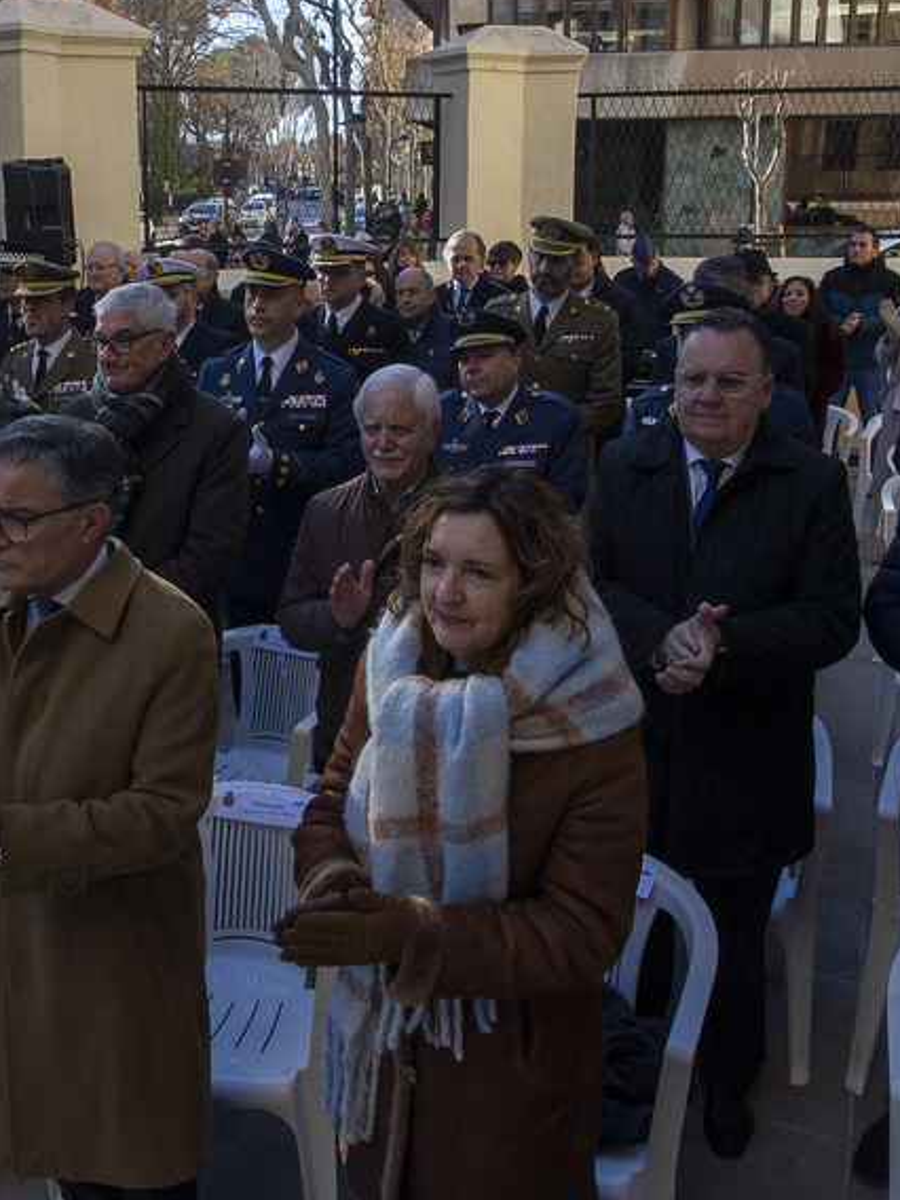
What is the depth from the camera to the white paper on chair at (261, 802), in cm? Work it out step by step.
Edges: (215, 784), (314, 798)
Real size across the line of sight ≈ 23.4 cm
Apparent size = √((314 - 215)² + (798 - 784)²) = 100 px
Focal length ≈ 1300 px
Depth = focal length × real size / apparent size = 1300 × 23.4 / 100 = 304.2 cm
